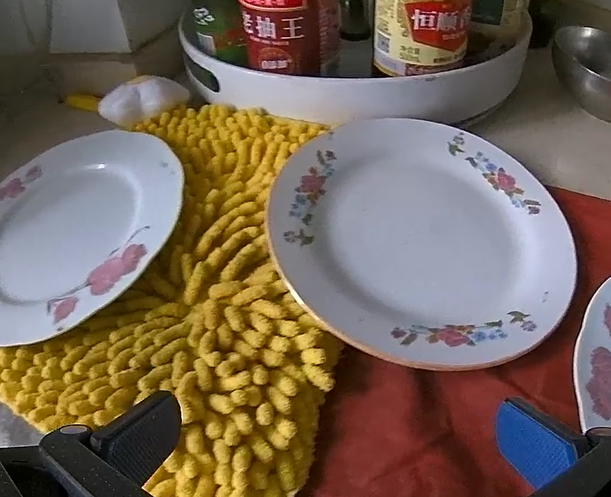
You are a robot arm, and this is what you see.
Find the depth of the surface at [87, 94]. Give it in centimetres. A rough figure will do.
approx. 43 cm
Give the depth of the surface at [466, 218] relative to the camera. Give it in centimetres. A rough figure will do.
approx. 28 cm
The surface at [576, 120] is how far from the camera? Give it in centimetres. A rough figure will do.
approx. 36 cm
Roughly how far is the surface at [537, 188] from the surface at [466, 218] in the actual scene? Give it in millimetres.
approx. 55 mm
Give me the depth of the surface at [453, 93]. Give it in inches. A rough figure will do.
approx. 12 in
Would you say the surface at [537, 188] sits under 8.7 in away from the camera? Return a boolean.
false
